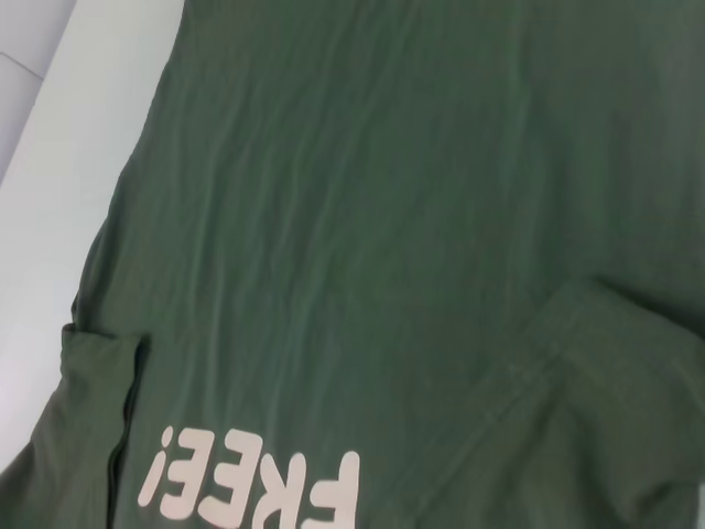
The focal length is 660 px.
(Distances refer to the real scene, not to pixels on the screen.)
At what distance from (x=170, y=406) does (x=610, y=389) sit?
0.944 feet

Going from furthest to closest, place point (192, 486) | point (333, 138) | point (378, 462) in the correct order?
point (333, 138)
point (192, 486)
point (378, 462)

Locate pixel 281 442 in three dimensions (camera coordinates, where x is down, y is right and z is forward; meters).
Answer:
(0.098, -0.044, 0.374)

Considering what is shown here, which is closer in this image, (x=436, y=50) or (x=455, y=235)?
(x=455, y=235)

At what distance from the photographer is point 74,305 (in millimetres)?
560

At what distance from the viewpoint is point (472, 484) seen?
0.971ft

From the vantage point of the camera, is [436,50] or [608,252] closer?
[608,252]

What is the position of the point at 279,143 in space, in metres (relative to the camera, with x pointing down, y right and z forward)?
(-0.091, -0.059, 0.492)

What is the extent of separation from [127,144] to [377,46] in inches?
11.95

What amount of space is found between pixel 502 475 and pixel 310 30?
0.38m

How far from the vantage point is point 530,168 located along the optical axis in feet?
1.14

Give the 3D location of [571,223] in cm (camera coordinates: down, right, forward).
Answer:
(-2.1, 10.1, 31.9)

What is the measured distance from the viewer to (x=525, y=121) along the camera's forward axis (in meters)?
0.36

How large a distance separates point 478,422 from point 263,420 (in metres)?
0.14

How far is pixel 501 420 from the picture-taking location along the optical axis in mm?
300

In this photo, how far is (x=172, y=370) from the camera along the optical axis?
1.505ft

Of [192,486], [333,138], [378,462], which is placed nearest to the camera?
[378,462]

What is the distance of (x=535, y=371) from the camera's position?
0.30 metres

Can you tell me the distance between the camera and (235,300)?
1.469ft

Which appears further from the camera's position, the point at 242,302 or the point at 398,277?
the point at 242,302

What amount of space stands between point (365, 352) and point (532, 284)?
9.9 cm

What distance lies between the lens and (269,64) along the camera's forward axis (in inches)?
21.56

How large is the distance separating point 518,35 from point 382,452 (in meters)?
0.25
